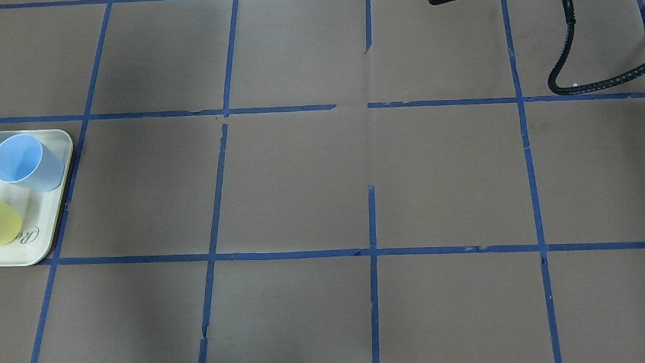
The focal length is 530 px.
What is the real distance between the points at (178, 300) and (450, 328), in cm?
39.0
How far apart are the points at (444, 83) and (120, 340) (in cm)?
62.3
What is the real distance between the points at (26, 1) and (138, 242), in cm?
54.5
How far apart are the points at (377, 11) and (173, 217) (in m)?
0.488
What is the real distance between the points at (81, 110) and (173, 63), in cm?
16.9
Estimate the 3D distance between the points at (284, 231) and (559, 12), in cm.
60.4
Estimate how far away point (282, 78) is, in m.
0.914
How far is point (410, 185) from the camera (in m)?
0.828
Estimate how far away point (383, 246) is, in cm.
79.0
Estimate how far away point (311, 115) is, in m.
0.880
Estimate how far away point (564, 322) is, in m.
0.732
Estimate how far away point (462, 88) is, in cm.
89.0
